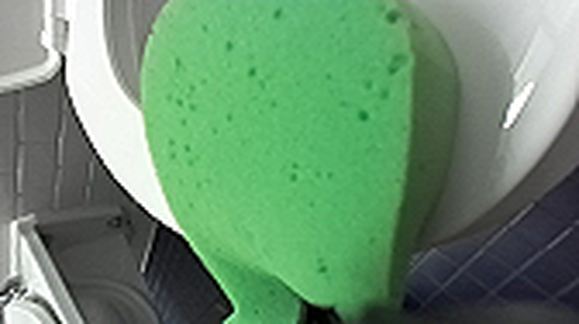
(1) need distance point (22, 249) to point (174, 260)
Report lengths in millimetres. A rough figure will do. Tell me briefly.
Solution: Somewhere around 461 mm.
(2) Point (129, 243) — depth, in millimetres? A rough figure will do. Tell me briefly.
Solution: 1124 mm or so.
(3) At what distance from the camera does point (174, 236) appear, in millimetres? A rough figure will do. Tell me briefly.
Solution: Point (174, 236) sits about 1095 mm away.
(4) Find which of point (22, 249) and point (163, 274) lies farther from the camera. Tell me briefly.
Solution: Farther: point (163, 274)
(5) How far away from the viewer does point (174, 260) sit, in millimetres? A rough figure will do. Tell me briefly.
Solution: The depth is 1122 mm.
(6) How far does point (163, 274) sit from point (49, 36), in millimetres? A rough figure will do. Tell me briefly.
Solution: Around 1047 mm.
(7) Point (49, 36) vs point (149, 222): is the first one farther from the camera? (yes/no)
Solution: No
